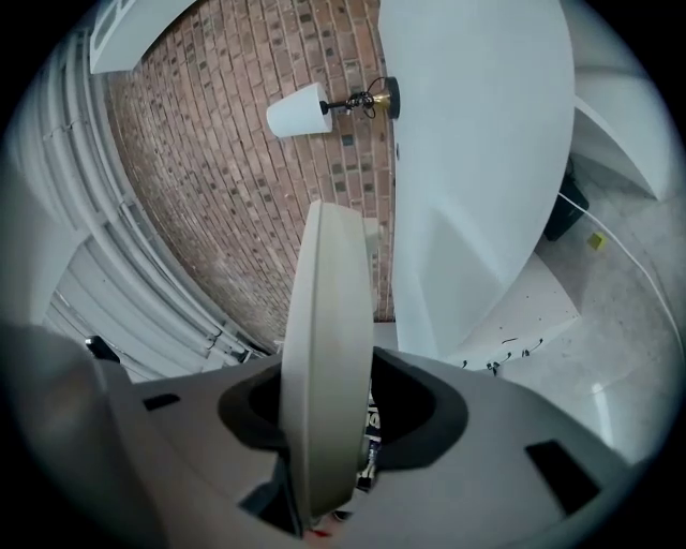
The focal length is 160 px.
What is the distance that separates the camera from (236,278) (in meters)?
1.13

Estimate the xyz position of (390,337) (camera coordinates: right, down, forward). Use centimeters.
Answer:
(33.3, 46.0, 107.9)

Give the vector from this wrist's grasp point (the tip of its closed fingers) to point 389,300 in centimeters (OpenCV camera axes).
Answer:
(33.1, 14.7, 100.4)

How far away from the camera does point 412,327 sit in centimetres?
48.8

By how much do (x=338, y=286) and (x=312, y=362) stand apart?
44 mm

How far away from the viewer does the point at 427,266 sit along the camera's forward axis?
0.34 meters

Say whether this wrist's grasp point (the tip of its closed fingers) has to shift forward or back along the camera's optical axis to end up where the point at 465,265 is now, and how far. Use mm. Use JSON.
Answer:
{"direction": "forward", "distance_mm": 79}

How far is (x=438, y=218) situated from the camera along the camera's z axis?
254mm

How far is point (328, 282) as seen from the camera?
0.09 m

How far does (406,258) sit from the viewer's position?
1.760ft

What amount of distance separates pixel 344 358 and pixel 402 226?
580 mm

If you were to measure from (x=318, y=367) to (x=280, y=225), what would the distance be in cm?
83.4

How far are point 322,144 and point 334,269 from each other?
65.0cm

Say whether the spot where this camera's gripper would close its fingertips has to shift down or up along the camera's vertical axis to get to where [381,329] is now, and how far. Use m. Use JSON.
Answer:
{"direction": "down", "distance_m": 0.371}

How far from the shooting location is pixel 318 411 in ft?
0.21

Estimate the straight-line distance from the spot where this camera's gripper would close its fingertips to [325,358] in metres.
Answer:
0.03

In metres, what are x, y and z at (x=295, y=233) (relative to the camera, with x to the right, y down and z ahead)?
(-0.252, -0.204, 0.811)

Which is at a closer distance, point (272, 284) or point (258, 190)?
point (258, 190)

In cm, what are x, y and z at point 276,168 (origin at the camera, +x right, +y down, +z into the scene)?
(-28.9, -44.2, 59.3)

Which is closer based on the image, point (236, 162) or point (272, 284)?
point (236, 162)

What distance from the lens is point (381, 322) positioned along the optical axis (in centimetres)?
131.4

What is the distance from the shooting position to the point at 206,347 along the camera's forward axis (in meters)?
1.28

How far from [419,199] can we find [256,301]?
142.9 cm

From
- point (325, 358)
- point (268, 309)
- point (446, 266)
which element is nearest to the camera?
point (325, 358)

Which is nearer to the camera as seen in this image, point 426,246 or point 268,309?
point 426,246

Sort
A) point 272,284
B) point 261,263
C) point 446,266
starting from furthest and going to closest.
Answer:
point 272,284 → point 261,263 → point 446,266

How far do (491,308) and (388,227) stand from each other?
65.3 centimetres
